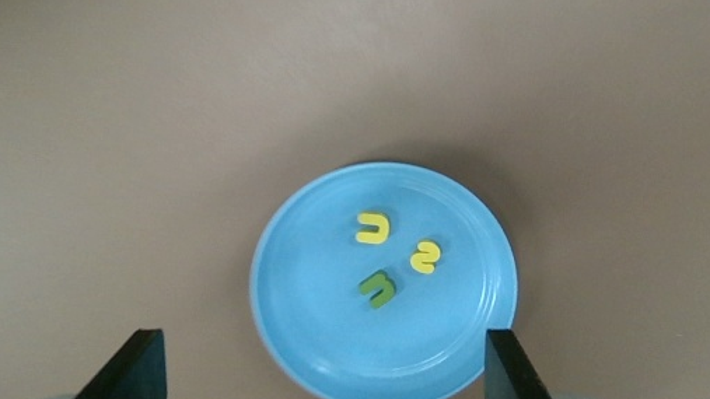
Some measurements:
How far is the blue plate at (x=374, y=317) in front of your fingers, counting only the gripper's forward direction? about 0.253 m
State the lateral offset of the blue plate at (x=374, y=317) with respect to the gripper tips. right by 0.020 m
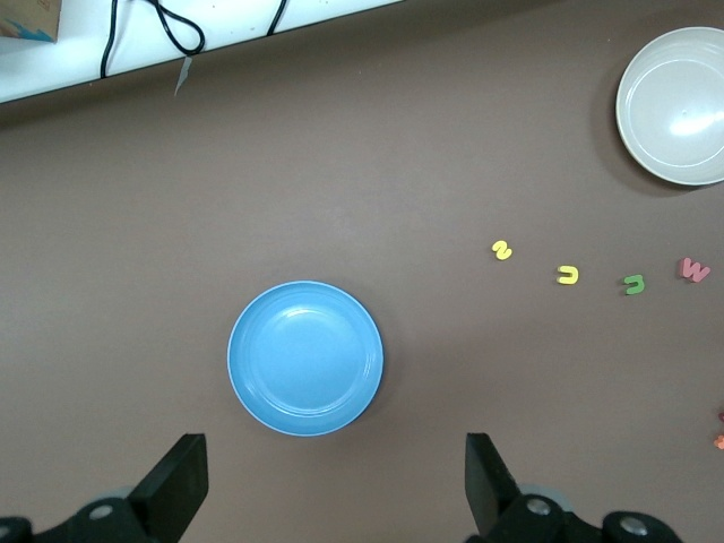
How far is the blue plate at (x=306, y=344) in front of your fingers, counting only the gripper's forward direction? about 0.403 m
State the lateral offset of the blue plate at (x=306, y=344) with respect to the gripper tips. left by 0.068 m
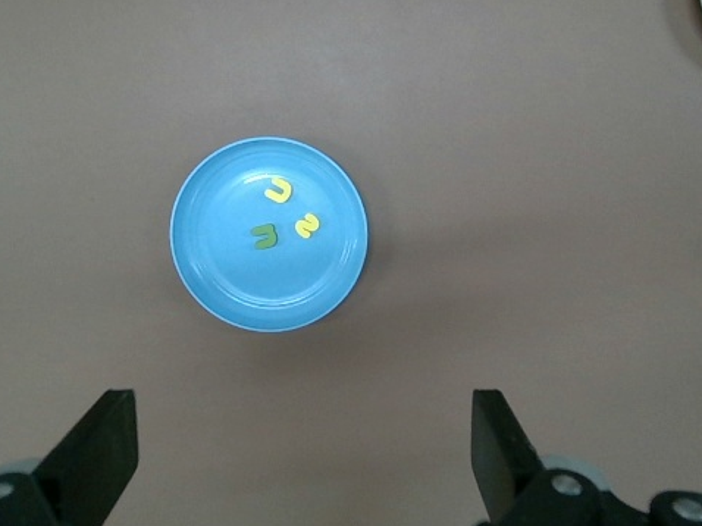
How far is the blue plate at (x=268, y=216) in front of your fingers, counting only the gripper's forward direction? about 0.422 m
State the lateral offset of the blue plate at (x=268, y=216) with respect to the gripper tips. left by 0.067 m
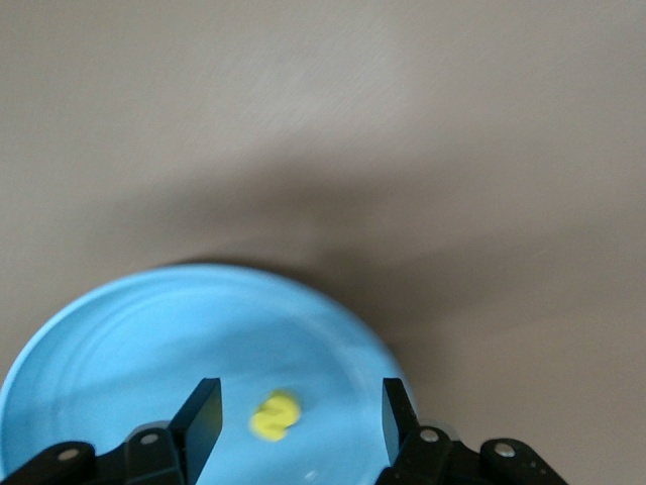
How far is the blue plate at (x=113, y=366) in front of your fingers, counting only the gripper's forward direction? about 0.026 m
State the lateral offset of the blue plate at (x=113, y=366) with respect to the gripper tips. left by 0.094 m
